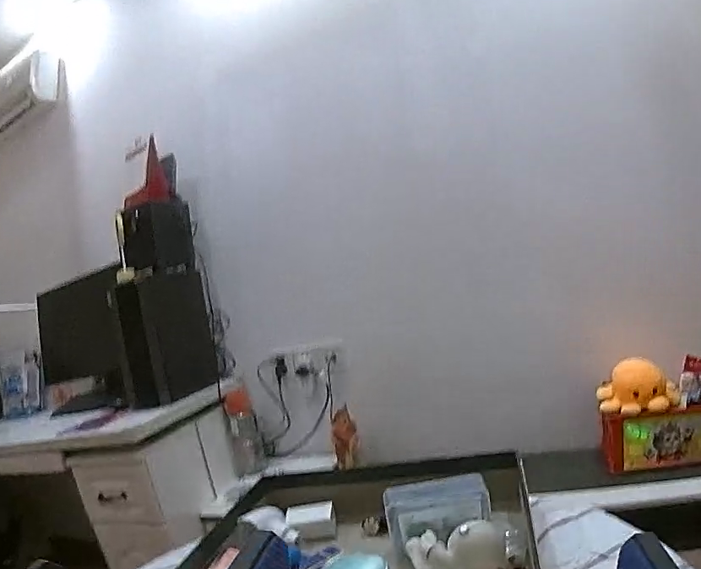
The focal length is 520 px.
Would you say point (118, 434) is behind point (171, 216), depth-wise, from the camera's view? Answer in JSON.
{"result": false}
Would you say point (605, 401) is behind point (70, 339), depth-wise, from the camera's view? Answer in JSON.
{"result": false}
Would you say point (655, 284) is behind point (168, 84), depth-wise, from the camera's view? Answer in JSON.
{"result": false}
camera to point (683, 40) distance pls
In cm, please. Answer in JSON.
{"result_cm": 122}
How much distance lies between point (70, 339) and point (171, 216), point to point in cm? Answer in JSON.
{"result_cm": 63}
